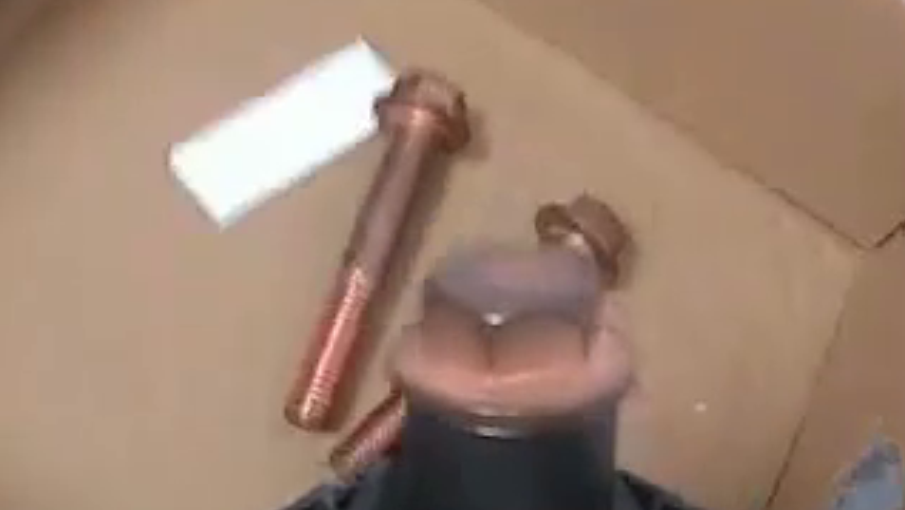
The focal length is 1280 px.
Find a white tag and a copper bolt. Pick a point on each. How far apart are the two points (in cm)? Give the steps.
White tag: at (305, 121), depth ≈ 26.1 cm
Copper bolt: at (419, 115), depth ≈ 25.3 cm
Gap in the image plane ≈ 2.4 cm
Depth gap = 26.1 − 25.3 = 0.8 cm
Straight-line distance = √(gap in the image plane² + depth gap²) = √(2.4² + 0.8²) = 2.5 cm
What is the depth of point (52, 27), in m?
0.252
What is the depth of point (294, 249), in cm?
25.1
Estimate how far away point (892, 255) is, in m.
0.280
